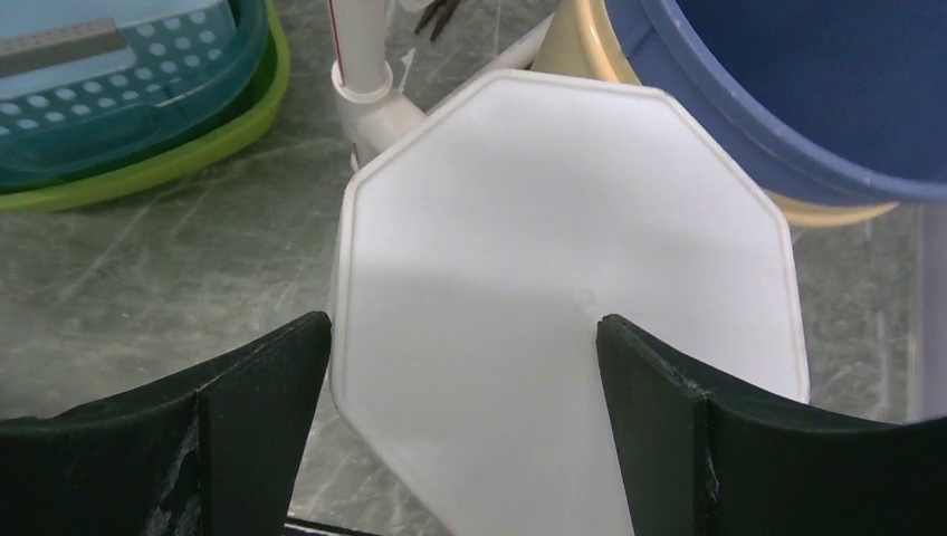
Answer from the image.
The gap from the gripper tips to the blue container near (806, 78) is around 0.37 m.
The left/right displacement of the green tray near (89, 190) relative to the tool tip is 0.26 m left.
The forward offset of the green tray from the gripper's fingertips along the gripper's pointing direction is 0.17 m.
